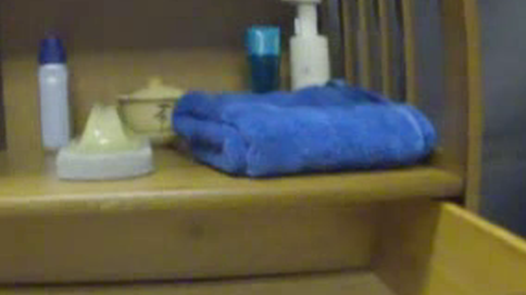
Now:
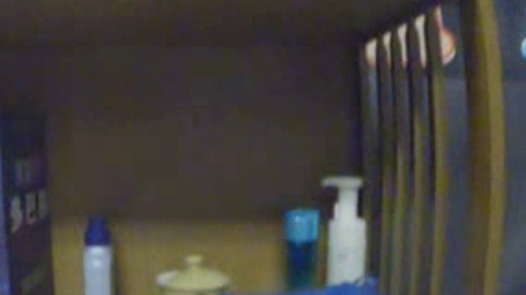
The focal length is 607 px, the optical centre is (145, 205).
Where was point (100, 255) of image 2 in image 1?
[56, 71]
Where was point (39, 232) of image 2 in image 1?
out of view
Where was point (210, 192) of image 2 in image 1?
[163, 25]
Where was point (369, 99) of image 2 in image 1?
out of view
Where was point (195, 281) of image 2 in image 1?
[156, 93]
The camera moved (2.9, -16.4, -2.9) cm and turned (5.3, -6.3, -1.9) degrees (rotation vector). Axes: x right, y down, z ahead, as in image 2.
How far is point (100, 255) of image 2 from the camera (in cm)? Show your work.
Same point in image 1: (56, 71)
Lens distortion: too large to triangulate
Depth ≈ 66.2 cm
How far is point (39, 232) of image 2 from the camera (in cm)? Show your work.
Same point in image 1: out of view, so can't triangulate
Depth ≈ 70.7 cm
